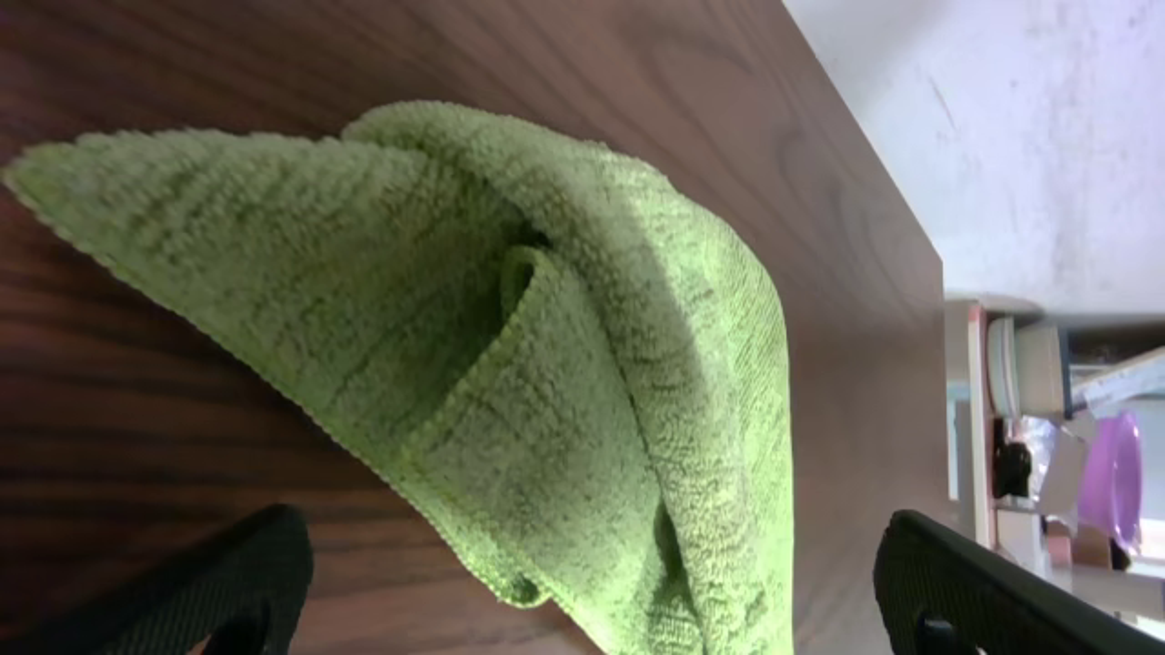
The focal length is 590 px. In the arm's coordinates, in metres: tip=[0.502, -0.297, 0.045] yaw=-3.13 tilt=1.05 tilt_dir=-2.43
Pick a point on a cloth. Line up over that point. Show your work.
Cloth: pixel (459, 273)
Going straight down, the gripper lands at: (462, 516)
Offset right in the image: about -0.001 m
Offset up in the image: about 0.047 m
Image right, in the arm's axes = (cos(yaw), sin(yaw)) = (cos(-3.13), sin(-3.13)) = (-1.000, -0.012)
Image up, in the arm's axes = (-sin(yaw), cos(yaw)) = (0.012, -1.000)
Move = offset right * image right + offset up * image up = -0.001 * (-1.000, -0.012) + 0.047 * (0.012, -1.000) = (0.002, -0.047) m
Goal = tip + move = (0.502, -0.297) + (0.002, -0.047) = (0.504, -0.344) m
Length of the move = sqrt(0.002^2 + (-0.047)^2) = 0.047 m
Lined up before the move (within 0.02 m)? 0.047 >= 0.02, so no
